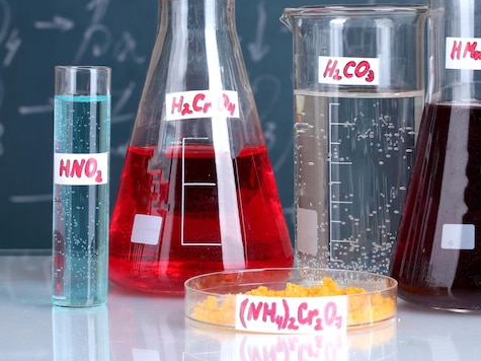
Input: how far away is the orange powder at pixel (327, 287) from the camera in this shot
Output: About 67.1 cm
Input: Quick sanity check: the petri dish at pixel (291, 300) more than 40 cm out from the camera? Write 1 for yes and 0 for no.
Output: 1
Input: Does point (396, 266) lie beyond 100 cm of the camera? Write 1 for yes and 0 for no.
Output: 0
Input: Please tell me whether point (127, 111) or the clear liquid in beaker at pixel (351, 175) is farther from the camera.
Output: Point (127, 111)
Input: How far off is the test tube at pixel (81, 186) from whoever took this picture?
Output: About 69.6 cm
Input: How distant is the petri dish at pixel (291, 300) from point (463, 247)?
Output: About 7.8 cm
